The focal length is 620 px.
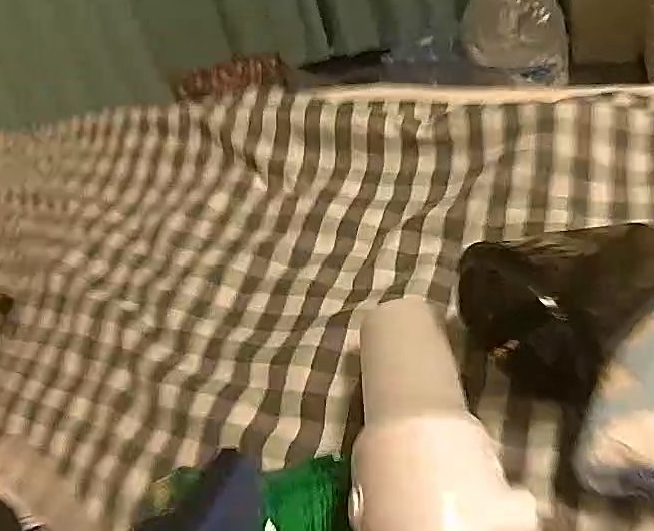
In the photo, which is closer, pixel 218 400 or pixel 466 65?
pixel 218 400

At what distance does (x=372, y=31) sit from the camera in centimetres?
198.6

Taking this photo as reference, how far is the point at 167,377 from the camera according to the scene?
0.25 meters

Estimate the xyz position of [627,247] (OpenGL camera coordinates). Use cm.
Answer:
(8.8, 0.6, -16.8)

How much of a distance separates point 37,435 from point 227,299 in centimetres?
10.9

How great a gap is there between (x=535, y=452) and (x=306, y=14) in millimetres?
1993

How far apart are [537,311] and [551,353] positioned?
0.02m

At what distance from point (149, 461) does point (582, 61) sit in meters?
1.82

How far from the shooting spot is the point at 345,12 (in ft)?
6.41

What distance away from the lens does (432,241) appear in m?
0.26

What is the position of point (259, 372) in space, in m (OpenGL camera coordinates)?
(-0.027, -0.041, -0.237)

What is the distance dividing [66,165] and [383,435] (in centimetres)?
33.9

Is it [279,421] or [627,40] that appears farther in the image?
[627,40]

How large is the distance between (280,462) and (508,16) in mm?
1276

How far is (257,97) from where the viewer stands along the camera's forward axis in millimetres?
362

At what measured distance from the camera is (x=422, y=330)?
196 mm

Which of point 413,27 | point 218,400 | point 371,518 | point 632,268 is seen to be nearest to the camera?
point 371,518

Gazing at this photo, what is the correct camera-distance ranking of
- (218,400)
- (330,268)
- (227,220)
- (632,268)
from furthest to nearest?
(227,220), (330,268), (218,400), (632,268)

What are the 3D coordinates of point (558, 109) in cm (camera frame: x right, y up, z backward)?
(10.5, 7.4, -26.8)

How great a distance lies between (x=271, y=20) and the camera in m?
1.88

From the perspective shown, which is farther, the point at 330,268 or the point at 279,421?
the point at 330,268

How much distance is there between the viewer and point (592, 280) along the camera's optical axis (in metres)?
0.16

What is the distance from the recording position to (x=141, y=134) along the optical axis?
0.38 metres
